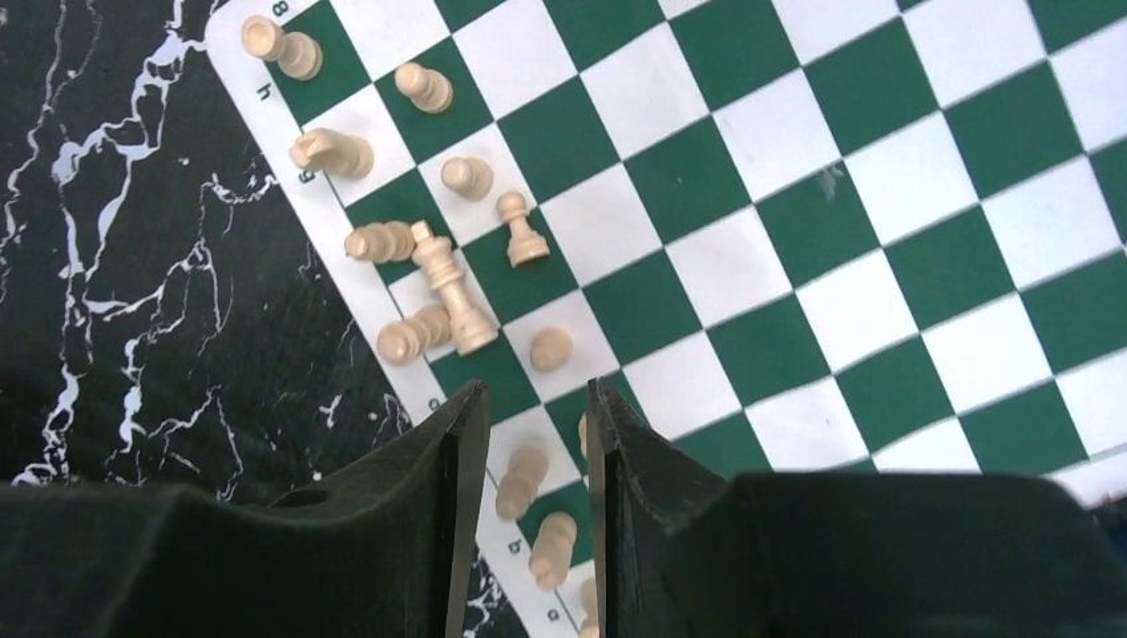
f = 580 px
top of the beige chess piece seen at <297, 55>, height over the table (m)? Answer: 0.032
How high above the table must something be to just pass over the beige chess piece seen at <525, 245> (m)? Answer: 0.015
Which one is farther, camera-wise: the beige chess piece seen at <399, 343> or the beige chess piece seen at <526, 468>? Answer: beige chess piece seen at <526, 468>
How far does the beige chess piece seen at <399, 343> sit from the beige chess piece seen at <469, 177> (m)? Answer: 0.064
